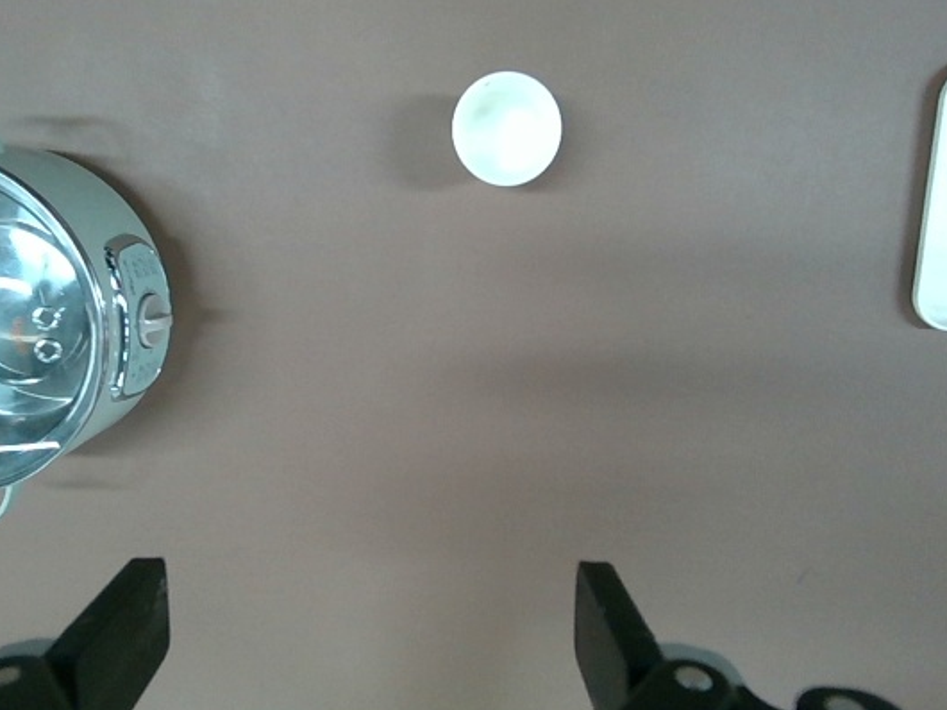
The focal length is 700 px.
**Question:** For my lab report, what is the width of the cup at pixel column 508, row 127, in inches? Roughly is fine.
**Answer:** 3 inches

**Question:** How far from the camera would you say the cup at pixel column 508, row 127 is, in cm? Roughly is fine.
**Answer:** 54 centimetres

